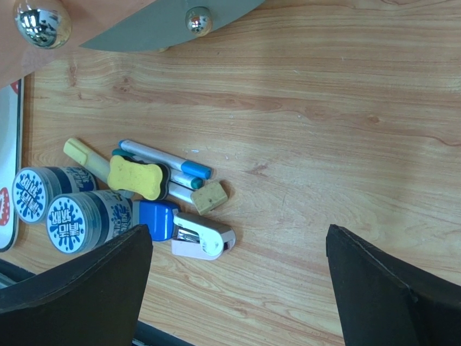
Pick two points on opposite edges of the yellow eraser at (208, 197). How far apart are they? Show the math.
Actual size: about 3.2 cm
Edges: (194, 205), (223, 189)
Size in pixels = sqrt((223 - 194)^2 + (205 - 189)^2) = 33 px
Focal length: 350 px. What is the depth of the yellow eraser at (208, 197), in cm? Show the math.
Depth = focal length * actual size / size in pixels = 350 * 3.2 / 33 = 33.9 cm
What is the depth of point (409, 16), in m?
0.271
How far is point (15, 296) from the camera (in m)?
0.075
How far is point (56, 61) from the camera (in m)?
0.452
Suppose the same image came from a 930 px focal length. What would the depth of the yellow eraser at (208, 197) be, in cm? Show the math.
Depth = focal length * actual size / size in pixels = 930 * 3.2 / 33 = 90.2 cm
